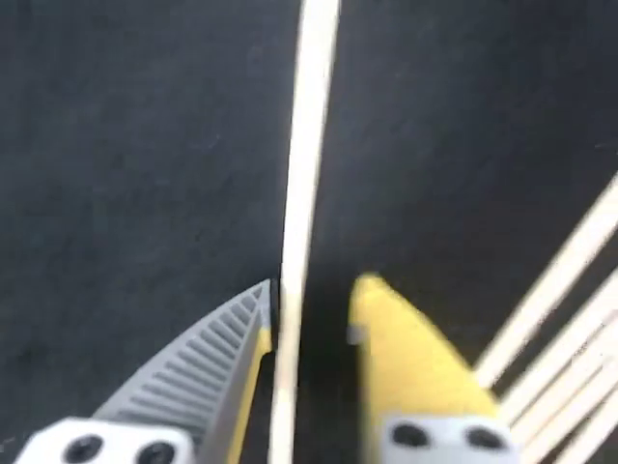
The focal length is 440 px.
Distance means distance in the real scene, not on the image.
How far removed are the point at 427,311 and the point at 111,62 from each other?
0.11 m

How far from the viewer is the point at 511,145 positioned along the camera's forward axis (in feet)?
0.39

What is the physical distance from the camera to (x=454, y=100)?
116 millimetres

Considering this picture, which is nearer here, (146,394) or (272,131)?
(146,394)

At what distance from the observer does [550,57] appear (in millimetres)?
109

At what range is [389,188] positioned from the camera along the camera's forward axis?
0.12 m

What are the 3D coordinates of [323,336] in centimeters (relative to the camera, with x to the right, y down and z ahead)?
(0.8, 3.6, 14.4)

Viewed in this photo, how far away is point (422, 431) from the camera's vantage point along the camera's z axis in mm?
77

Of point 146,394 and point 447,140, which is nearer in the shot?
point 146,394

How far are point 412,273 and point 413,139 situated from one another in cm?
4.0

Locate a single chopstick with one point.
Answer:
(307, 146)

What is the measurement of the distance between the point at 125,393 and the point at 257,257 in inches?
2.17

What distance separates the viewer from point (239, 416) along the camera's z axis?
0.10m

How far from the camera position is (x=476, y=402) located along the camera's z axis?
0.283 feet

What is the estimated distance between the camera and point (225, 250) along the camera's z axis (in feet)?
0.43

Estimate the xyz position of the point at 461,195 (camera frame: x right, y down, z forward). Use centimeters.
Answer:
(4.6, -0.9, 12.5)
